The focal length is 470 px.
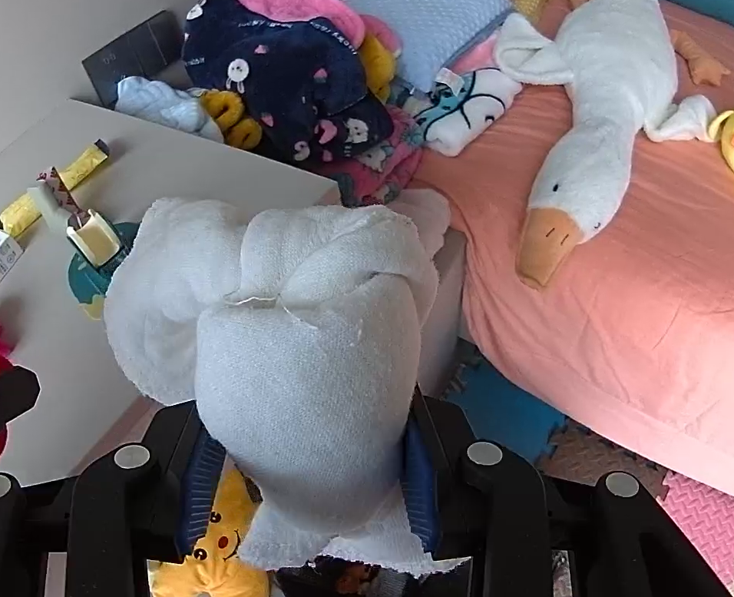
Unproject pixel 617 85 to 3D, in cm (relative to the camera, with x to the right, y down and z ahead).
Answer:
(44.6, -34.8, 67.3)

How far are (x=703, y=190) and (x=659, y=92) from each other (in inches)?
7.78

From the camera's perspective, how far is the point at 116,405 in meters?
0.260

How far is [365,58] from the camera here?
0.608 metres

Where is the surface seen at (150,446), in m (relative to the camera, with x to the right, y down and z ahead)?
(-0.041, 0.030, 0.082)

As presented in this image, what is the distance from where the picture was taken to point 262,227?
0.111m

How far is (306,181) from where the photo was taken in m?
0.356

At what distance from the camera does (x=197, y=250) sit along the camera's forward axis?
0.113 meters

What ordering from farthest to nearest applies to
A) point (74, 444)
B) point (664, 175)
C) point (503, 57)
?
point (503, 57) → point (664, 175) → point (74, 444)

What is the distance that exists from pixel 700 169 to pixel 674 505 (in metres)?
0.677

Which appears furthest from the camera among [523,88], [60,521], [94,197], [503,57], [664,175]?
[523,88]

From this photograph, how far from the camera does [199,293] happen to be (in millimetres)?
112

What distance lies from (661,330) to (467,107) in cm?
47.9

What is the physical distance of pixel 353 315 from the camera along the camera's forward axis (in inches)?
3.65

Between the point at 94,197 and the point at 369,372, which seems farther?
the point at 94,197

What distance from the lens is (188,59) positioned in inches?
24.03

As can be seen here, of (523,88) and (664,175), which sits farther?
(523,88)

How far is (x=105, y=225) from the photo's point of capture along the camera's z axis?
29.3 centimetres

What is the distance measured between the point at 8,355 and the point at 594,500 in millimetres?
383

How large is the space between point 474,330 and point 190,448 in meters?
0.805

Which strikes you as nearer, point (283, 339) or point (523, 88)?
point (283, 339)

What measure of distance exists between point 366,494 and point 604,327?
68.3 cm

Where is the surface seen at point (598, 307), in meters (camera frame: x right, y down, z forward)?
(0.352, 0.021, 0.657)
